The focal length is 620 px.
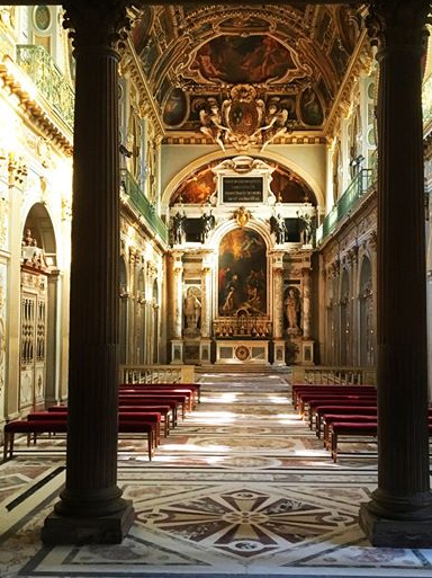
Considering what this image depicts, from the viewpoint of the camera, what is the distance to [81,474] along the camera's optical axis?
5491mm

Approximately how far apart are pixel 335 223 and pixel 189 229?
30.1ft

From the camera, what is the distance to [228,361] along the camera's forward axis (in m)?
30.7

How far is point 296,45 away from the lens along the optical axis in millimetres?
26022

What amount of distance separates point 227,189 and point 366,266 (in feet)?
40.9

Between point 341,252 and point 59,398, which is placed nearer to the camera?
point 59,398

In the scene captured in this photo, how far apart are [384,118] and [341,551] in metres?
3.87

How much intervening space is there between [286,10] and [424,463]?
874 inches

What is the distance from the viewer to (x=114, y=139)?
5908 mm

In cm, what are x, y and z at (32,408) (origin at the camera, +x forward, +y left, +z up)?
(1320, 388, -252)

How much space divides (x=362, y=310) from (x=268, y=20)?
1206 cm

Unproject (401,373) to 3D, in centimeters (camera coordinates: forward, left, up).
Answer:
(549, -164, -75)

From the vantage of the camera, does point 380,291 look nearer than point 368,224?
Yes

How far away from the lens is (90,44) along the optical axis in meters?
5.87

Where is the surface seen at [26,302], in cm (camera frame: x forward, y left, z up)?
(1309, 394, -29)

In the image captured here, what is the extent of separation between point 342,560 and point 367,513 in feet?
2.41

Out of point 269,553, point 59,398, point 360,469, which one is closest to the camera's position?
point 269,553

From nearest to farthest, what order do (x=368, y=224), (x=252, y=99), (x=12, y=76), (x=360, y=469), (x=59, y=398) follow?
(x=360, y=469)
(x=12, y=76)
(x=59, y=398)
(x=368, y=224)
(x=252, y=99)

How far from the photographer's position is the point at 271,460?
30.5 ft

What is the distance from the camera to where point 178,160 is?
31.0 metres

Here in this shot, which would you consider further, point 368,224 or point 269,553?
point 368,224

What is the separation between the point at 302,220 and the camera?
3091 centimetres

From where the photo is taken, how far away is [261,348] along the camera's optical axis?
30.7 metres
